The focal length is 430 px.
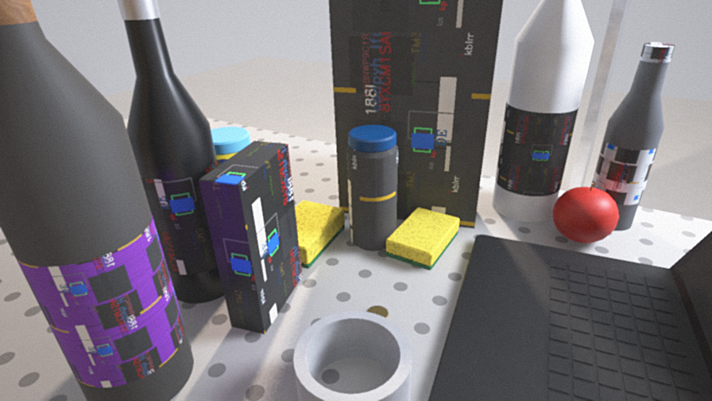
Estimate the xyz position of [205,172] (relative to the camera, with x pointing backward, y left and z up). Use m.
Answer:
(-0.415, 0.145, 0.027)

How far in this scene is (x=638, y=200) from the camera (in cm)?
55.3

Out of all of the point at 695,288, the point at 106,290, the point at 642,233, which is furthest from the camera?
the point at 642,233

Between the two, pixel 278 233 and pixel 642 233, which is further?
pixel 642 233

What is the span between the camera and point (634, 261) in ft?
1.685

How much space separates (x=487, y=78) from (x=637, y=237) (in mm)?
293

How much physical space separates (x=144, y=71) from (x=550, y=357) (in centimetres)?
43.2

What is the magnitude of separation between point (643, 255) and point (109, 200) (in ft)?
1.870

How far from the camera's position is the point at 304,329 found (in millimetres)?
431

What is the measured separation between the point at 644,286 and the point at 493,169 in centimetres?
231.5

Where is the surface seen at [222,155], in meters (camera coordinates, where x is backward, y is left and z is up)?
(-0.478, 0.149, 0.050)

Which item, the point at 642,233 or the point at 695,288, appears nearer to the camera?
the point at 695,288

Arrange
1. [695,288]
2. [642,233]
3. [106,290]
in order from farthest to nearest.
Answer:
[642,233] > [695,288] > [106,290]

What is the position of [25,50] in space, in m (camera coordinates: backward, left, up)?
(-0.242, 0.186, 0.084)

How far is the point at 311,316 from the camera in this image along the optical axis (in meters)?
0.447

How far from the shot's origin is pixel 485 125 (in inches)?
20.27

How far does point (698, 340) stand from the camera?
0.389 m

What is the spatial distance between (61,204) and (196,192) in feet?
0.516

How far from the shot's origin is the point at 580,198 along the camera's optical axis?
20.54 inches

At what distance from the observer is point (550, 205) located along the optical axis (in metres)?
0.590

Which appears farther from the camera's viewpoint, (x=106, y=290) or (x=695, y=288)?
(x=695, y=288)

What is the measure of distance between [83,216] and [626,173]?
0.572 meters

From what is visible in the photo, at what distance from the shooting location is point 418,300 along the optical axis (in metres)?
0.464
